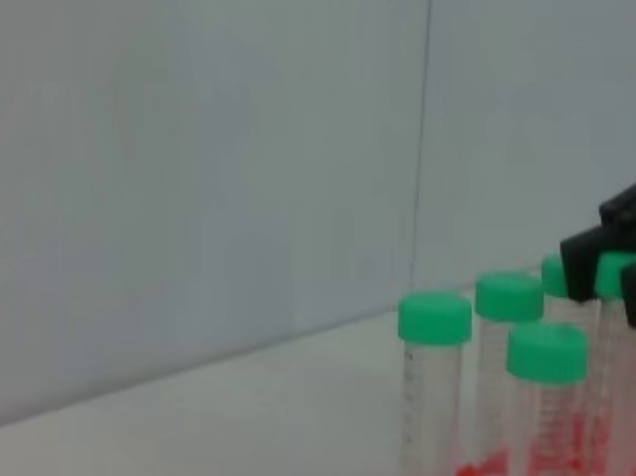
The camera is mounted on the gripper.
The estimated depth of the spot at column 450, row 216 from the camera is 761 mm.
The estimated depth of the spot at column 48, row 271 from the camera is 553 mm.
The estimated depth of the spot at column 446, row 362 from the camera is 358 mm.
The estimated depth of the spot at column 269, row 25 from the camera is 614 mm.
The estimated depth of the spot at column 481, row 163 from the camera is 771 mm.
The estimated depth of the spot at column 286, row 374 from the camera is 625 mm.
